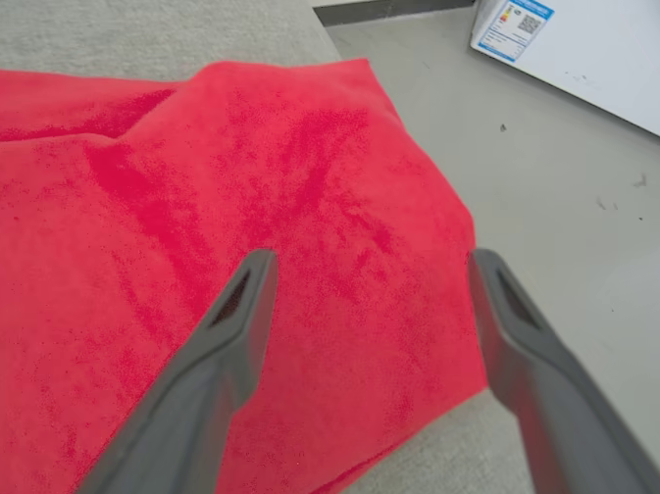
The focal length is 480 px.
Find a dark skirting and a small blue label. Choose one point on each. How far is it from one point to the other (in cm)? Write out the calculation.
Dark skirting: pixel (395, 5), depth: about 84.0 cm
Small blue label: pixel (516, 26), depth: about 85.1 cm
Gap across the image: about 21.7 cm
Depth gap = 85.1 - 84.0 = 1.1 cm
Straight-line distance = sqrt(gap across the image^2 + depth gap^2) = sqrt(21.7^2 + 1.1^2) = 21.7 cm
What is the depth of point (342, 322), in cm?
15.9
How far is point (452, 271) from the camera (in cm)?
17.3
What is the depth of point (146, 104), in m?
0.181
